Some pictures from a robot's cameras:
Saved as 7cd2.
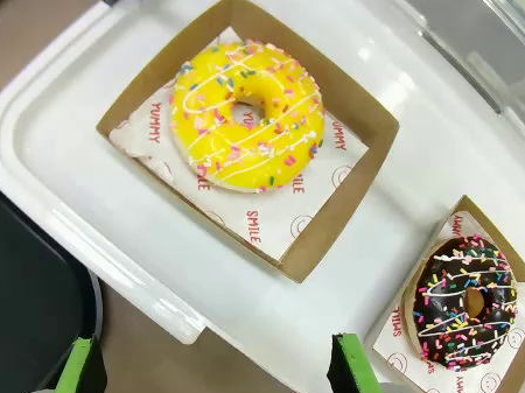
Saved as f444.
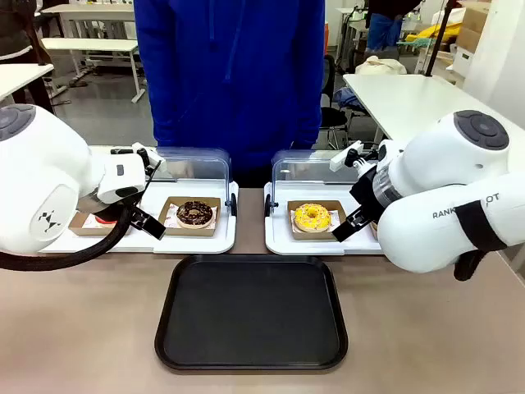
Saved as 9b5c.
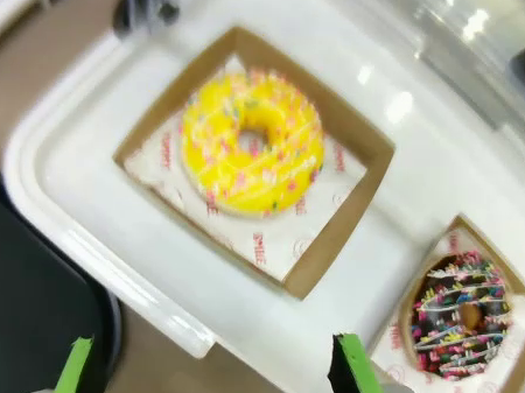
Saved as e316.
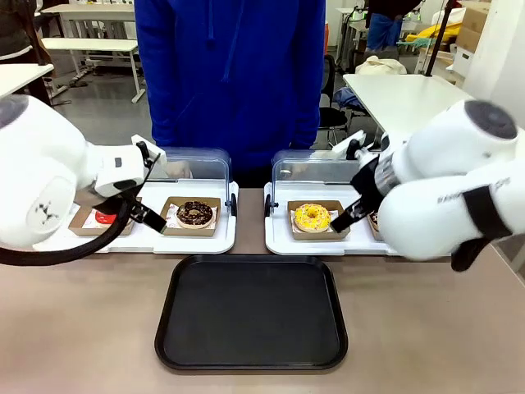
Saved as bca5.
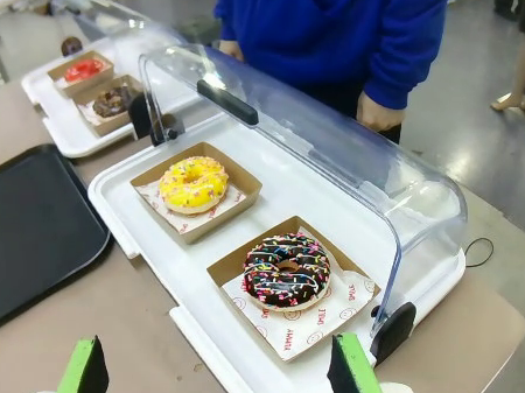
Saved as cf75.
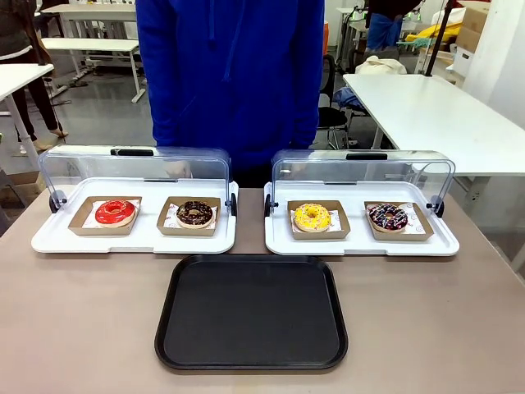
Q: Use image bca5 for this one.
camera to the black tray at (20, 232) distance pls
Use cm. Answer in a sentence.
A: Along the camera's viewing axis, the black tray at (20, 232) is 56.1 cm out.
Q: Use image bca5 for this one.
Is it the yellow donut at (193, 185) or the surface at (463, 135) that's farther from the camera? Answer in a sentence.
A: Of the two, the yellow donut at (193, 185) and the surface at (463, 135), the farther is the surface at (463, 135).
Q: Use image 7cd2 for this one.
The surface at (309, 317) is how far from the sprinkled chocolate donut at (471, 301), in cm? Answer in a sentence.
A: The Euclidean distance from the sprinkled chocolate donut at (471, 301) to the surface at (309, 317) measures 11.3 cm.
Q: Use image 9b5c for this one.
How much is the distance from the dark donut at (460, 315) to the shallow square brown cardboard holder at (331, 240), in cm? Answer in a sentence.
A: The dark donut at (460, 315) and the shallow square brown cardboard holder at (331, 240) are 10.6 cm apart.
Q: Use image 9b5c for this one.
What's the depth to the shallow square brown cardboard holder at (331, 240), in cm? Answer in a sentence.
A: The shallow square brown cardboard holder at (331, 240) appears at a camera distance of 27.3 cm.
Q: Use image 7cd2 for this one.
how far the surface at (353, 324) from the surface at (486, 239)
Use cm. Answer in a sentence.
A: The distance from the surface at (353, 324) to the surface at (486, 239) is 11.8 cm.
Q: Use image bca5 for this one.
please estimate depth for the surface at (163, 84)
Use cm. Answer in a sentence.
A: Relative to the camera, the surface at (163, 84) sits at a depth of 55.9 cm.
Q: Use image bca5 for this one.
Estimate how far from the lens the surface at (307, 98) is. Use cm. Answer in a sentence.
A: The camera sees the surface at (307, 98) at a depth of 43.8 cm.
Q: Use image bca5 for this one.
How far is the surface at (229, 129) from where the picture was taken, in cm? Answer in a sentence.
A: Judging by eye, the surface at (229, 129) is 69.1 cm from the camera.
